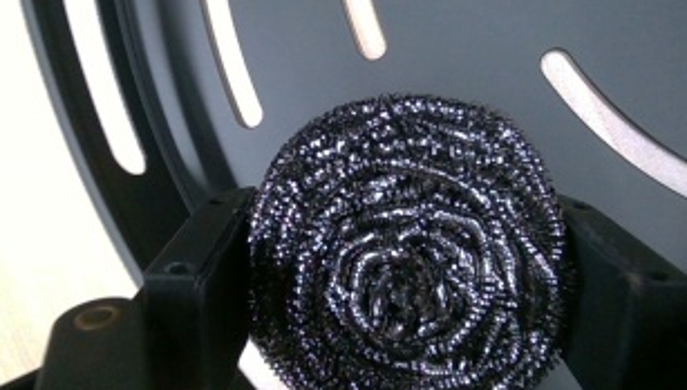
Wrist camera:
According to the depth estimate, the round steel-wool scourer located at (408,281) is 76 mm from the camera.
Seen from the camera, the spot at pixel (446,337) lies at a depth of 77 mm.
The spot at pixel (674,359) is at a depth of 68 mm.
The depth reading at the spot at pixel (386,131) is 79 mm.
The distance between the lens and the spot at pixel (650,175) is 128 mm.
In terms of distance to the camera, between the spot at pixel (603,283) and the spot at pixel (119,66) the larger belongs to the spot at pixel (119,66).
